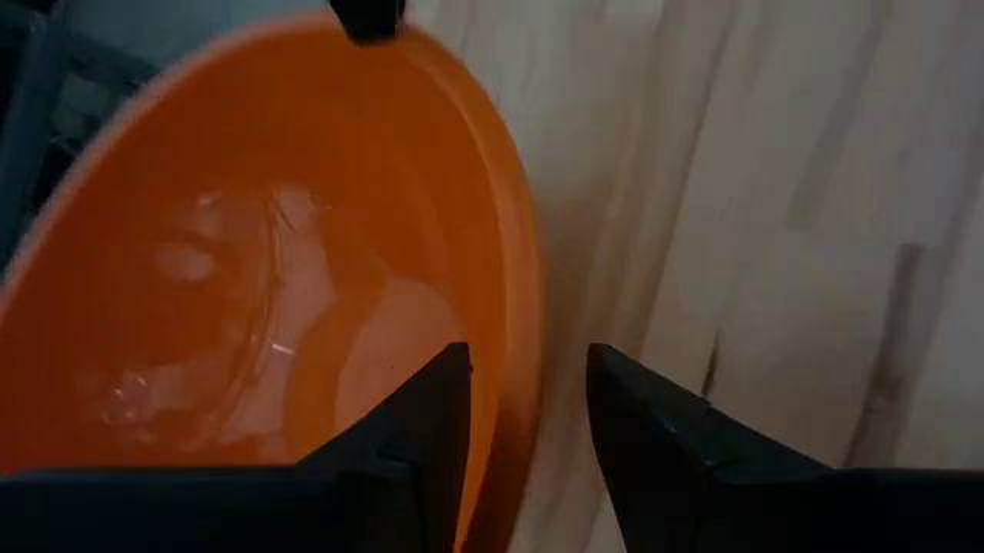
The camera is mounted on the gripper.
The up/down move of the end effector in its own frame that lines it up with the orange bowl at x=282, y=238 is 3 mm up.
Depth-wise, along the approach, the orange bowl lies in front of the fingers by 99 mm.
The off-center distance of the orange bowl from the gripper centerline is 98 mm left.
